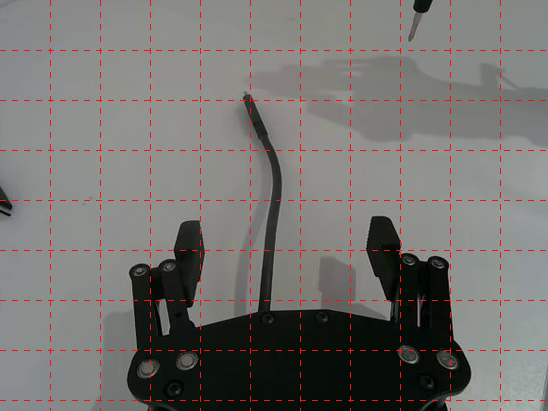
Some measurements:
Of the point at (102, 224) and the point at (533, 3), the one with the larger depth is the point at (533, 3).
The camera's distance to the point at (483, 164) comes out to 9.0 inches.
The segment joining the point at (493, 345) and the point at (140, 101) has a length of 10.3 inches.
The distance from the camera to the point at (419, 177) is 8.7 inches.
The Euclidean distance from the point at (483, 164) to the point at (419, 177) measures 1.7 inches.
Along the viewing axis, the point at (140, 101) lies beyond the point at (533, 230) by 2.9 inches.
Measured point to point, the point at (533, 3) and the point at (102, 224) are 17.2 inches apart.
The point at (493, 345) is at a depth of 6.3 inches.
